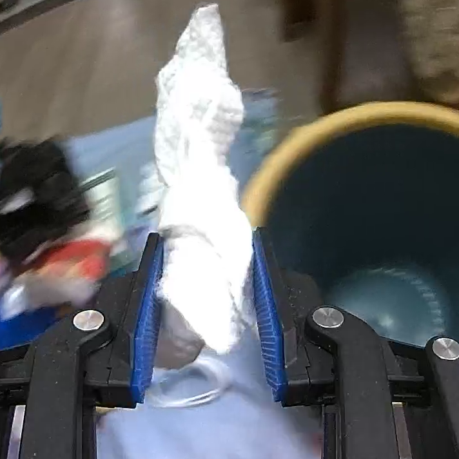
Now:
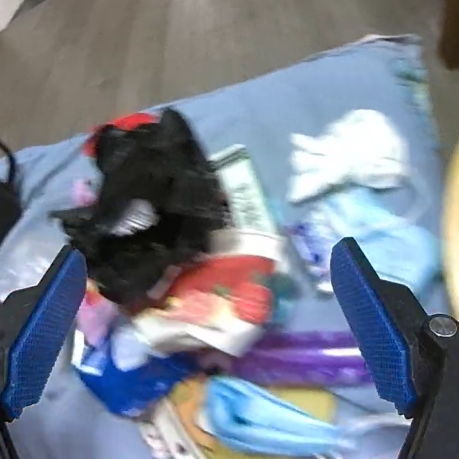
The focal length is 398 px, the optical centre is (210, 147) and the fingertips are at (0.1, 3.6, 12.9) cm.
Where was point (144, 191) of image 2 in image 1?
[25, 183]
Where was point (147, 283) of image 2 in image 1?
[26, 253]
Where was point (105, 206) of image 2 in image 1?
[1, 191]
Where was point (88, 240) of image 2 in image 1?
out of view
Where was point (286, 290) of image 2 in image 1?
[116, 268]
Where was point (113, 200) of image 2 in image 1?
[4, 189]
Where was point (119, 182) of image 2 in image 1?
[9, 176]
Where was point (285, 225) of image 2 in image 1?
[133, 229]
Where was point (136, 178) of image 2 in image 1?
[21, 173]
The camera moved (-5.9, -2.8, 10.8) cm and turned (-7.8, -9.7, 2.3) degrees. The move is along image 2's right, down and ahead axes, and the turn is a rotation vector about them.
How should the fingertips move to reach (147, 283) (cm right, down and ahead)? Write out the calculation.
Match in image 1: (26, 253)
Lens distortion: too large to triangulate
Depth ≈ 20.4 cm
Right of the camera ≈ -3.4 cm
Down from the camera ≈ 7.4 cm
Offset = (right, down, depth) - fingertips = (-3.4, 7.4, 20.4) - (0.1, 3.6, 12.9) = (-3.5, 3.8, 7.5) cm
Is that point where the fingertips would close? no
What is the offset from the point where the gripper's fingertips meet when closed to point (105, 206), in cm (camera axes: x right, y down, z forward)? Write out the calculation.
Match in image 1: (1, 191)
Lens distortion: too large to triangulate
Depth ≈ 18.5 cm
Right of the camera ≈ -5.1 cm
Down from the camera ≈ 2.9 cm
Offset = (right, down, depth) - fingertips = (-5.1, 2.9, 18.5) - (0.1, 3.6, 12.9) = (-5.2, -0.7, 5.6) cm
Is that point where the fingertips would close? no
